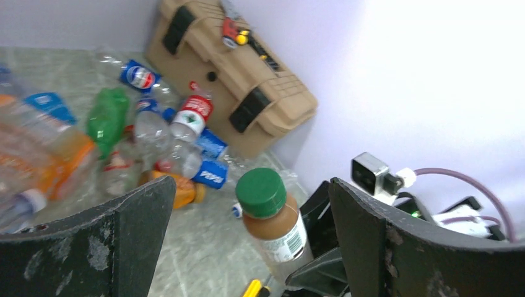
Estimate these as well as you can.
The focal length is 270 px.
Determine how far the end effector tips are from the bottle @ (272,219). In cm, please.
8.3 centimetres.
